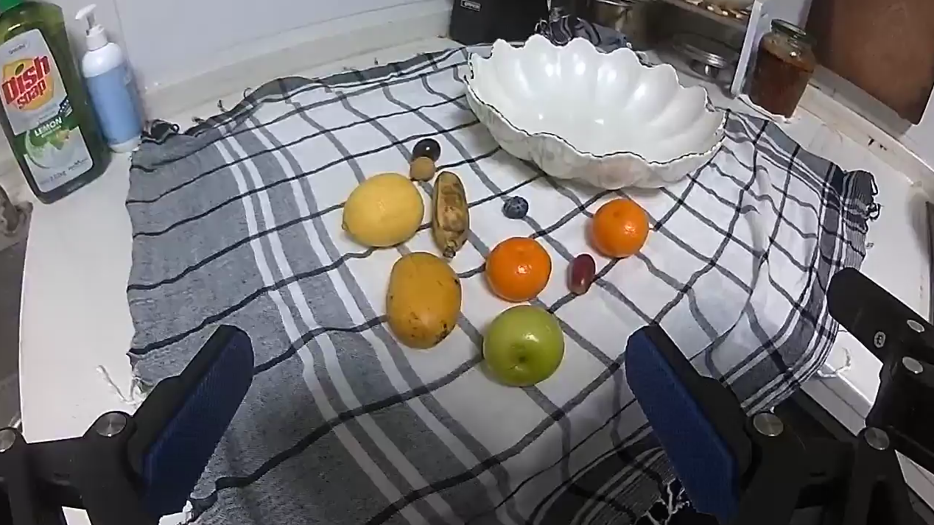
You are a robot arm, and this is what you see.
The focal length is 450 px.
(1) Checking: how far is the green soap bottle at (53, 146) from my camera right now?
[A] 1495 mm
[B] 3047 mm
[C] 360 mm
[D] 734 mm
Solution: C
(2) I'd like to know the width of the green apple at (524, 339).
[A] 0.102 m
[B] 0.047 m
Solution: B
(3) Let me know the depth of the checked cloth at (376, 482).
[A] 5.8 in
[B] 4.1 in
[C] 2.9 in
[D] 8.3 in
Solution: D
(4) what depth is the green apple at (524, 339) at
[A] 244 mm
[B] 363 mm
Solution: A
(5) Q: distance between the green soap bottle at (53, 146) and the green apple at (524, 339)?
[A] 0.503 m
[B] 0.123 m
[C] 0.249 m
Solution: A
